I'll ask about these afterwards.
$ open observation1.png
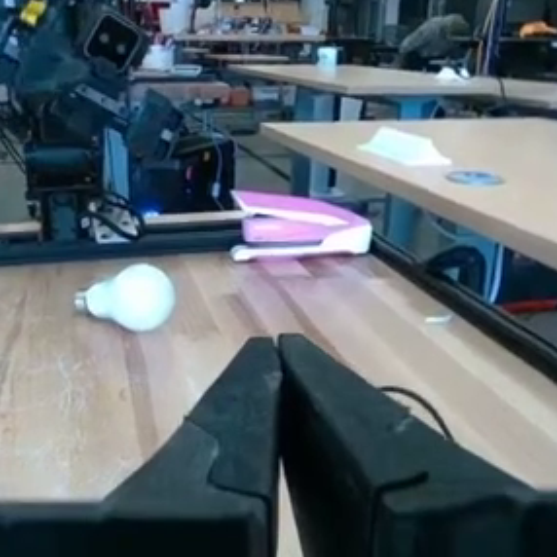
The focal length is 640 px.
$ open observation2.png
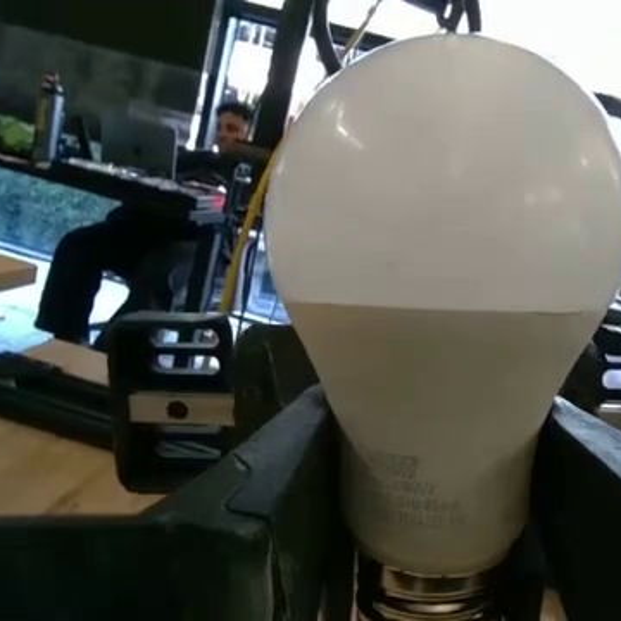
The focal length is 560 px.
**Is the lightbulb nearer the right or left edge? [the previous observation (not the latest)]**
left

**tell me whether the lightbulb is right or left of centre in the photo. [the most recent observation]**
right

